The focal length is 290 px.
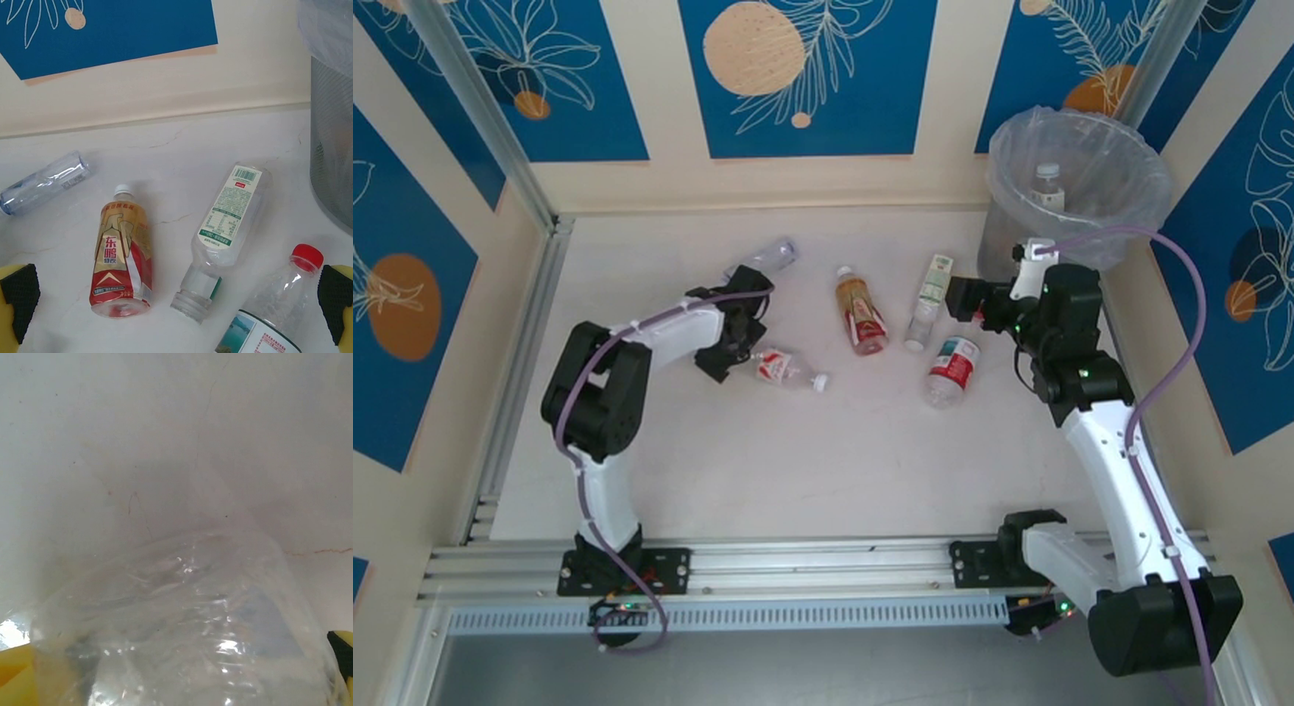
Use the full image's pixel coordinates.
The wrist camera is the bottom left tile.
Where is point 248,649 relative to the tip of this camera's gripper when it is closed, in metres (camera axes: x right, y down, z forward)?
(0.017, 0.007, 0.007)

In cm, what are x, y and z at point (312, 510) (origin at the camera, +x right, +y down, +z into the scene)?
(5.1, -0.7, 10.4)

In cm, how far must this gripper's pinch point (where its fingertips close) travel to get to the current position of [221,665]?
1.5

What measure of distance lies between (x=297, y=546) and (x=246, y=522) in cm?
2.3

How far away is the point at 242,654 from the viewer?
9.9 cm

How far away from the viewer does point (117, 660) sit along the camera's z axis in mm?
93

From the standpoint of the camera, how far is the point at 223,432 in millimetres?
96

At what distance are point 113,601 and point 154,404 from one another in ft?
0.213

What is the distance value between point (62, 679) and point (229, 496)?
74mm

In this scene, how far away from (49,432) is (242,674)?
10.2cm

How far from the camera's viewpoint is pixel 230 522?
0.331ft

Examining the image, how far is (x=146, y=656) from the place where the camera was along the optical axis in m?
0.095

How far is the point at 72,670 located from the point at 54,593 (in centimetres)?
2.5

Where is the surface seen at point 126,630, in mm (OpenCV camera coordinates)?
(-16, 33, 95)

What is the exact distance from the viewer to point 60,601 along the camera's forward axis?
98mm

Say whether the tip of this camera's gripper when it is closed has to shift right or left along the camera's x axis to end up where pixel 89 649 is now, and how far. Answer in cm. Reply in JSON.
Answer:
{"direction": "left", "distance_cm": 3.5}

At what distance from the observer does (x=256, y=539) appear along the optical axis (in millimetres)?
103

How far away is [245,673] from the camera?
3.93 inches

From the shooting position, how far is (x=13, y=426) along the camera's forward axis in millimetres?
90

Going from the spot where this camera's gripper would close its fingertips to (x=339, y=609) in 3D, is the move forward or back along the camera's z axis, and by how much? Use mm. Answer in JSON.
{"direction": "forward", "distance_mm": 18}

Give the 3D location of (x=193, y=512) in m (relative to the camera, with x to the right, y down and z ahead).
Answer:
(0.006, -0.006, 0.099)
